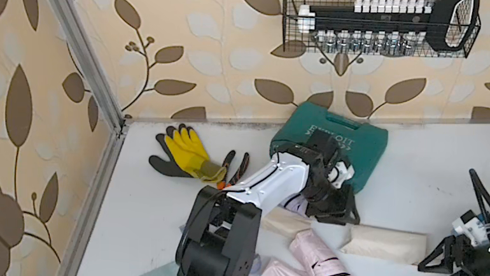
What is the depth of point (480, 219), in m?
0.847
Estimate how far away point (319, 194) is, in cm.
90.2
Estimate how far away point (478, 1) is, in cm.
82.9
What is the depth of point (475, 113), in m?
1.255
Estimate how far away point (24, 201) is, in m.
0.887
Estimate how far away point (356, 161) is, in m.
1.103
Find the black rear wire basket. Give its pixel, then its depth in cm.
(356, 1), 82.3 cm
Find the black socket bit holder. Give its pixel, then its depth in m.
(450, 18), 0.853 m
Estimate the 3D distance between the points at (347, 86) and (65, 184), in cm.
69.1
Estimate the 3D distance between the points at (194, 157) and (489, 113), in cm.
77.7
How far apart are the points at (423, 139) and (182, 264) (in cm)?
76.8
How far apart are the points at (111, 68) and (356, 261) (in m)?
0.748
